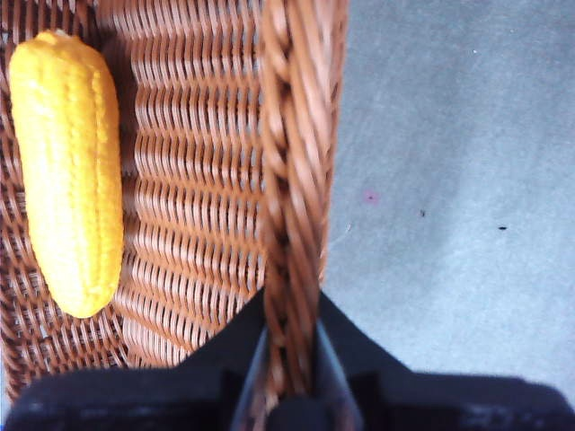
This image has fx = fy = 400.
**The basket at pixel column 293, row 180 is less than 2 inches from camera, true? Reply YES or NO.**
NO

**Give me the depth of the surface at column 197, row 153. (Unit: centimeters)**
18.1

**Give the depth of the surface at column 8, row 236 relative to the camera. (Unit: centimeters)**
21.2

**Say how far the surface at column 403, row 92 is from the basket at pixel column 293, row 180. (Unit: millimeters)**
217

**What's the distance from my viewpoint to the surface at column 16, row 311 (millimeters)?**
216

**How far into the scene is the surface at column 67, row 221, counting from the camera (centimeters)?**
19.0

